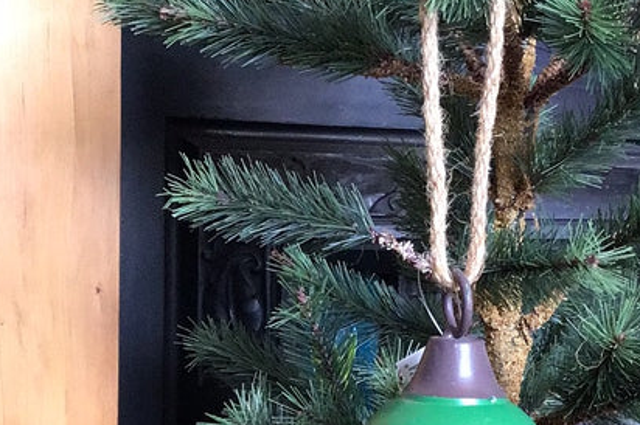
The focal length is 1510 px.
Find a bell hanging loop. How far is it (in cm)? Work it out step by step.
Pixel: (462, 306)
Edge pixels: (457, 337), (460, 270)
Span in the image = √((460 − 457)² + (337 − 270)²) = 67 px
True span ≈ 2.5 cm
Depth = focal length × true span / span in the image = 1510 × 2.5 / 67 = 56.3 cm
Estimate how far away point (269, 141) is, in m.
0.854
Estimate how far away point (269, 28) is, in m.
0.643
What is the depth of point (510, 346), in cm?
66.3
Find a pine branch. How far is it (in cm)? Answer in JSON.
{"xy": [261, 25], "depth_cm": 64.3}
